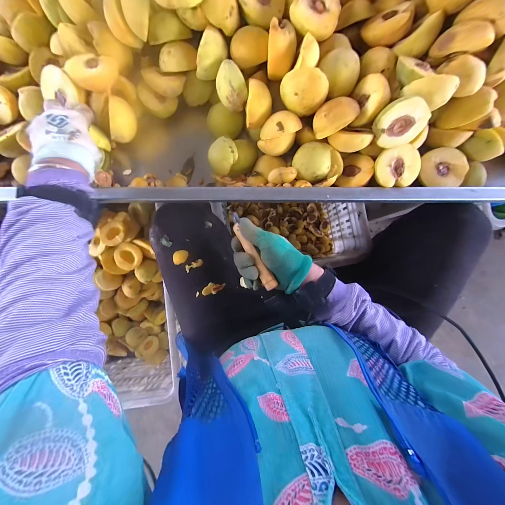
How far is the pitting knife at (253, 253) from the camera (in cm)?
33.1
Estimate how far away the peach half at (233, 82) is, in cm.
34.8
